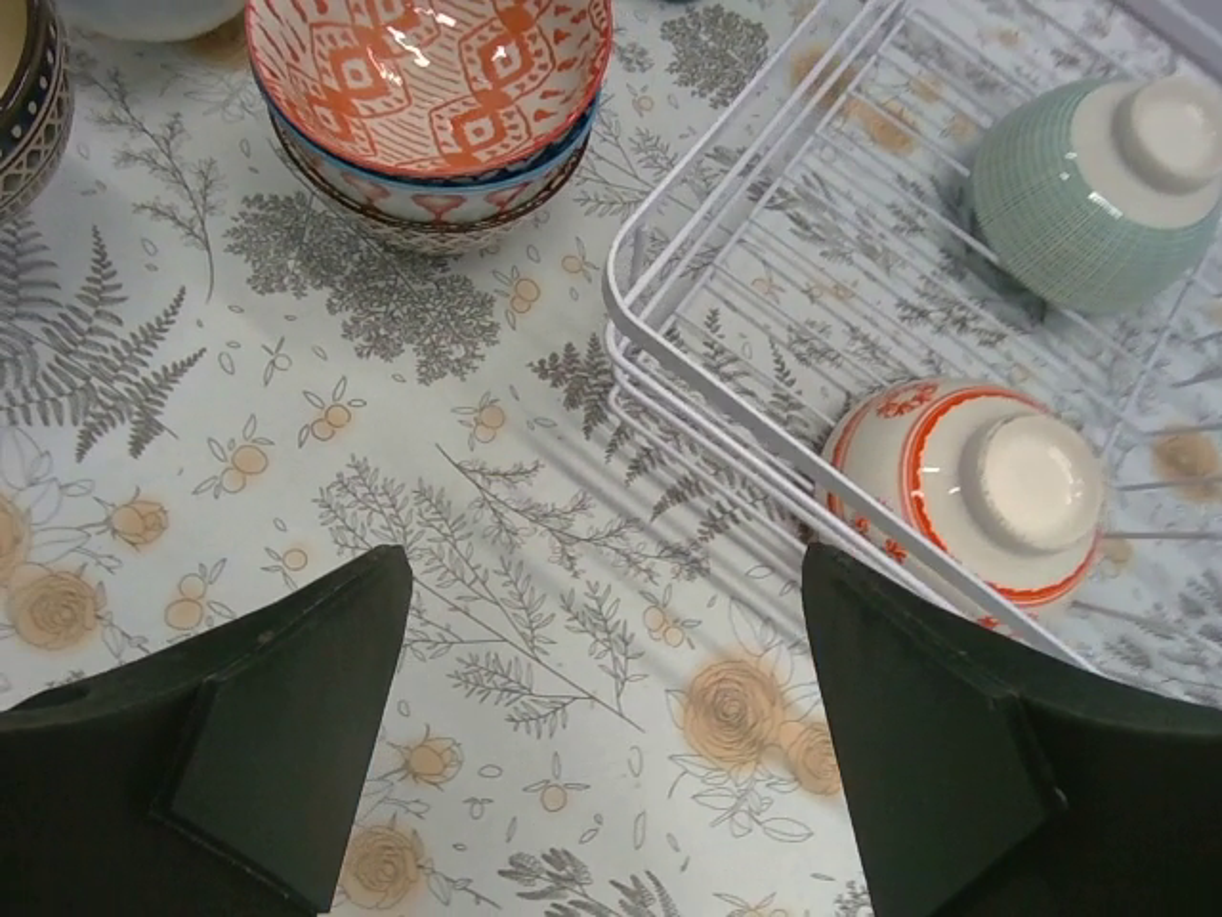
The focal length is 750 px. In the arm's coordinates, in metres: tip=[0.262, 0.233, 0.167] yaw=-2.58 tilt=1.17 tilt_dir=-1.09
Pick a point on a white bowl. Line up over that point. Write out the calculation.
White bowl: pixel (969, 459)
Spot straight below the gripper: (539, 626)
Offset right in the picture ~ 0.138 m
Offset up in the picture ~ 0.051 m
Picture right, in the arm's axes = (cos(yaw), sin(yaw)) = (cos(-2.58), sin(-2.58)) = (-0.846, -0.533)
Picture up, in the arm's axes = (-sin(yaw), cos(yaw)) = (0.533, -0.846)
Move = offset right * picture right + offset up * picture up = 0.138 * (-0.846, -0.533) + 0.051 * (0.533, -0.846) = (-0.090, -0.117) m
Target = tip + move = (0.262, 0.233) + (-0.090, -0.117) = (0.172, 0.116) m
Distance to move = sqrt((-0.090)**2 + (-0.117)**2) = 0.148 m
Lined up before moving (within 0.02 m)? 0.148 >= 0.02, so no
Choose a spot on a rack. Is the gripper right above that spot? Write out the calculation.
Rack: pixel (816, 285)
Spot straight below the gripper: (539, 626)
Offset right in the picture ~ 0.125 m
Offset up in the picture ~ 0.158 m
Picture right, in the arm's axes = (cos(yaw), sin(yaw)) = (cos(-2.58), sin(-2.58)) = (-0.846, -0.533)
Picture up, in the arm's axes = (-sin(yaw), cos(yaw)) = (0.533, -0.846)
Move = offset right * picture right + offset up * picture up = 0.125 * (-0.846, -0.533) + 0.158 * (0.533, -0.846) = (-0.022, -0.200) m
Target = tip + move = (0.262, 0.233) + (-0.022, -0.200) = (0.240, 0.033) m
Distance to move = sqrt((-0.022)**2 + (-0.200)**2) = 0.201 m
Lined up (within 0.02 m)? 0.201 >= 0.02, so no
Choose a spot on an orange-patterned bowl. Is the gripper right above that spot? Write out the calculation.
Orange-patterned bowl: pixel (405, 86)
Spot straight below the gripper: (539, 626)
Offset right in the picture ~ -0.062 m
Offset up in the picture ~ 0.196 m
Picture right, in the arm's axes = (cos(yaw), sin(yaw)) = (cos(-2.58), sin(-2.58)) = (-0.846, -0.533)
Picture up, in the arm's axes = (-sin(yaw), cos(yaw)) = (0.533, -0.846)
Move = offset right * picture right + offset up * picture up = -0.062 * (-0.846, -0.533) + 0.196 * (0.533, -0.846) = (0.157, -0.133) m
Target = tip + move = (0.262, 0.233) + (0.157, -0.133) = (0.419, 0.100) m
Distance to move = sqrt(0.157**2 + (-0.133)**2) = 0.206 m
Lined up (within 0.02 m)? 0.206 >= 0.02, so no
